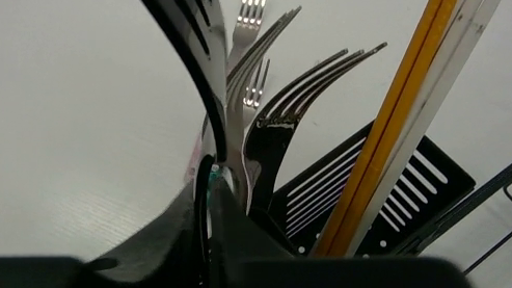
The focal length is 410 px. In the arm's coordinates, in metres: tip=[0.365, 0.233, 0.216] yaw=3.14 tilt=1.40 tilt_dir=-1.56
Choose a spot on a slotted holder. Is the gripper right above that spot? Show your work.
Slotted holder: at (408, 183)
Spot straight below the gripper: (242, 282)
Offset right in the image ≈ 0.090 m
Offset up in the image ≈ 0.019 m
Image right, in the arm's axes = (cos(yaw), sin(yaw)) = (cos(3.14), sin(3.14)) = (-1.000, 0.002)
Image up, in the arm's axes = (-sin(yaw), cos(yaw)) = (-0.002, -1.000)
Move = offset right × image right + offset up × image up = 0.090 × (-1.000, 0.002) + 0.019 × (-0.002, -1.000) = (-0.090, -0.019) m
New position = tip + move = (0.365, 0.233) + (-0.090, -0.019) = (0.275, 0.214) m
Length of the move = √((-0.090)² + (-0.019)²) = 0.092 m
Lined up (within 0.02 m)? 0.092 ≥ 0.02, so no
